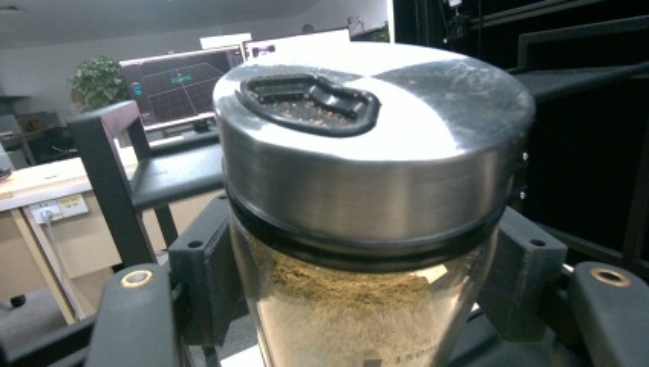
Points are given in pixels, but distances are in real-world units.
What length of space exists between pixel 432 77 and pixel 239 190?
46mm

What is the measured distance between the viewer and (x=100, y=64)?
3.031 meters

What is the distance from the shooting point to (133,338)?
5.2 cm

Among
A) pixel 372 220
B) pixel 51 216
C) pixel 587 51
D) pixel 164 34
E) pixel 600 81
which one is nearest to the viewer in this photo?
pixel 372 220

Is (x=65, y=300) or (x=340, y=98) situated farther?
(x=65, y=300)

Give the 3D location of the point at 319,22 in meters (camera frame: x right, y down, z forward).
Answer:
(-0.054, -2.582, 5.305)

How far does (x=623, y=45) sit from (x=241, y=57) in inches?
69.13

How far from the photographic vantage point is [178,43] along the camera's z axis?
5.017m

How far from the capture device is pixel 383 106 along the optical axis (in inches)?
2.37

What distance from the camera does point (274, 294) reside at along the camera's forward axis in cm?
6.8

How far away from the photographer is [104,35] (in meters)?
4.608

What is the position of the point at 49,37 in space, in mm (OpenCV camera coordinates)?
(-3522, -1881, 4251)

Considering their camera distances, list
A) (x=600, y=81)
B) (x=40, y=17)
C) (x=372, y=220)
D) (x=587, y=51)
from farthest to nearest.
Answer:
(x=40, y=17) > (x=587, y=51) > (x=600, y=81) > (x=372, y=220)

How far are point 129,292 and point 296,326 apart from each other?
0.033m

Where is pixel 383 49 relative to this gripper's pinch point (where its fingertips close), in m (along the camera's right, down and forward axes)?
(0.005, -0.040, -0.029)

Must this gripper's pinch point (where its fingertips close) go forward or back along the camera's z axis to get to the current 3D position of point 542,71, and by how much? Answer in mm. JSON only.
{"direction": "forward", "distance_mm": 238}

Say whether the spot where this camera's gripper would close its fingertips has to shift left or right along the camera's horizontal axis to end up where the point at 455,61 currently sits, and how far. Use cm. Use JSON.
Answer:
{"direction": "right", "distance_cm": 2.0}

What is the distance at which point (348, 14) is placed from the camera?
201.14 inches

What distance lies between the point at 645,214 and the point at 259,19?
5756 mm

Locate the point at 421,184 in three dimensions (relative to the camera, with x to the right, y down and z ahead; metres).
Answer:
(0.015, 0.000, 0.051)

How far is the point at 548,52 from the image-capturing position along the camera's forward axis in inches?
13.45

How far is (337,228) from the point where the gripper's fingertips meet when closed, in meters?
0.058

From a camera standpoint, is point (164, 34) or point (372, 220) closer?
point (372, 220)

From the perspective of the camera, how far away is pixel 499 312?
0.079 metres

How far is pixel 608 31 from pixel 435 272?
14.35 inches

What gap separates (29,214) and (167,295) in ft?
5.007

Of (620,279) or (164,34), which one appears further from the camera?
(164,34)
